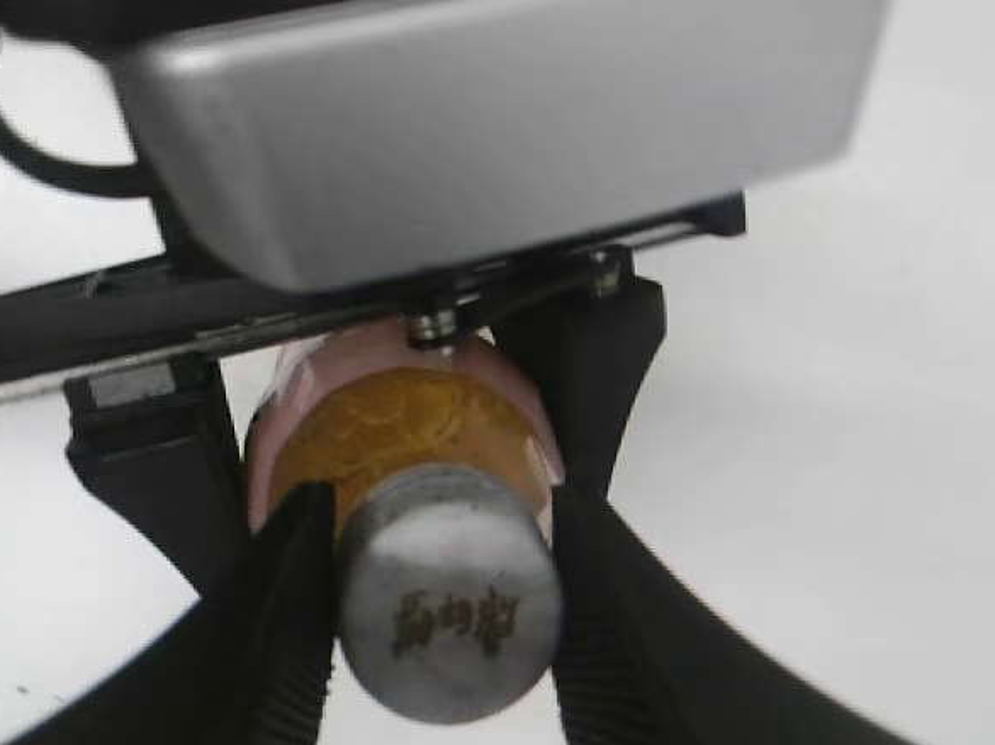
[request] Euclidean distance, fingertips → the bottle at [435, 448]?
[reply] Something like 0.017 m.
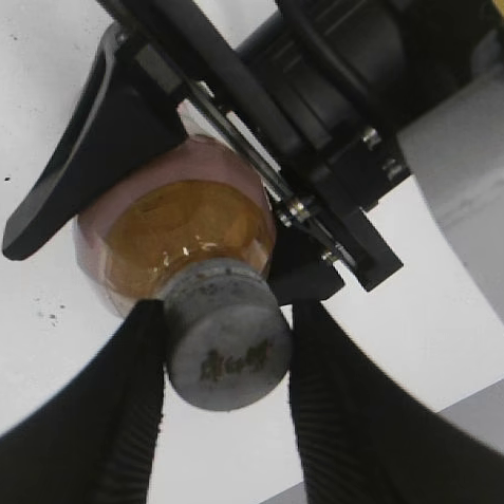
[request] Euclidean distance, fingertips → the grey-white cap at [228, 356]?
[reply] Something like 0.013 m.
